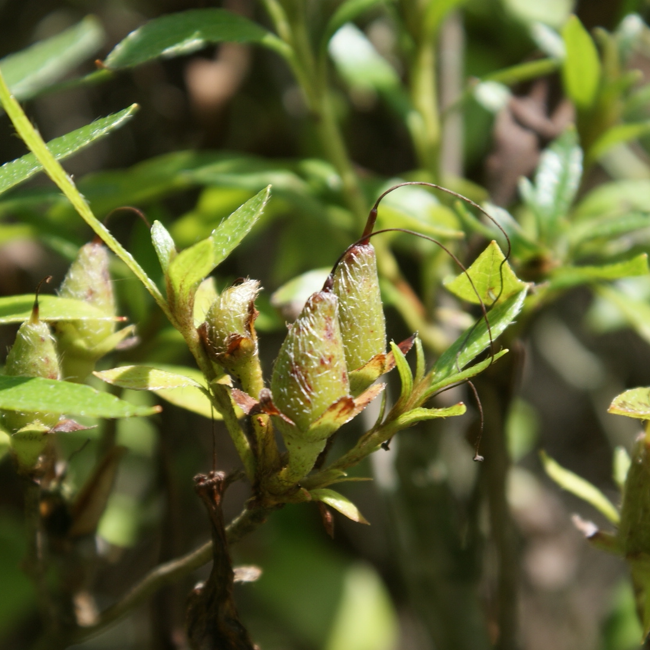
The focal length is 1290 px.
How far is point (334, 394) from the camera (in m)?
0.098
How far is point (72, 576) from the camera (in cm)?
12.7
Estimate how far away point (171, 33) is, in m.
0.120
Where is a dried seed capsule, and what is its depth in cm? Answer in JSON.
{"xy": [31, 365], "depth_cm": 10.5}
